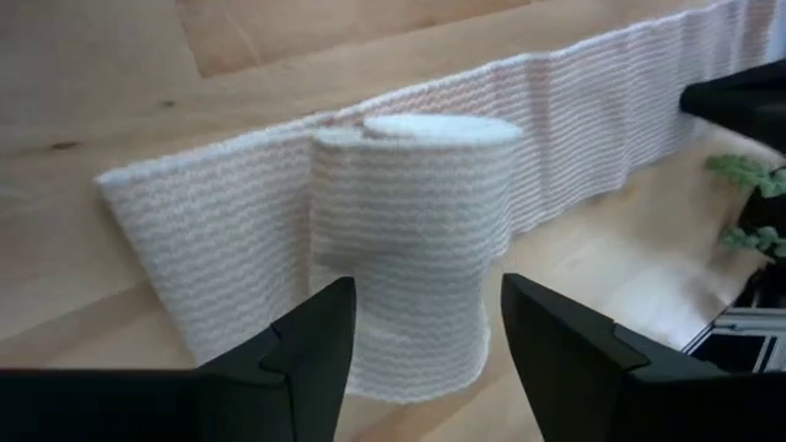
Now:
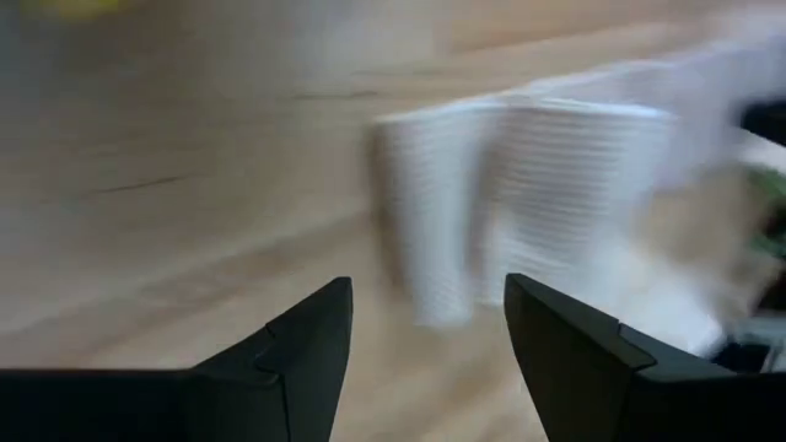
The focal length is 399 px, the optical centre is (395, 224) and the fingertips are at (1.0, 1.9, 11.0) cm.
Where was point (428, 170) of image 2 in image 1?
[194, 235]
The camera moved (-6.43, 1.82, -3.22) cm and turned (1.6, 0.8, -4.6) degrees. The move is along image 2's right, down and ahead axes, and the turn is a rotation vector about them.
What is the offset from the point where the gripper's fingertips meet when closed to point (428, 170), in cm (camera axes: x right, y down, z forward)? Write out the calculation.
Match in image 1: (194, 235)
Lens distortion: small
With the camera's turn undone = (194, 235) rotated by (-1.6, -0.8, 4.6) degrees = (186, 230)
Parallax in x = 186 - 428 = -242 px
Pixels from centre = 186 - 395 = -209 px
Depth = (focal length * move right - pixels from centre * move ahead) / parallax = (399 * (-6.43) - (-209) * (-3.22)) / (-242) = (-2565.57 - 672.98) / (-242) = -3238.55 / (-242) = 13.4 cm
Right of the camera = (x - centre x) * depth / focal length = (428 - 395) * 13.4 / 399 = 1.1 cm
Down from the camera = (y - centre y) * depth / focal length = (170 - 224) * 13.4 / 399 = -1.8 cm
Offset = (right, down, depth) - fingertips = (1.1, -1.8, 13.4) - (1.0, 1.9, 11.0) = (0.1, -3.7, 2.4) cm
Between the fingers? no
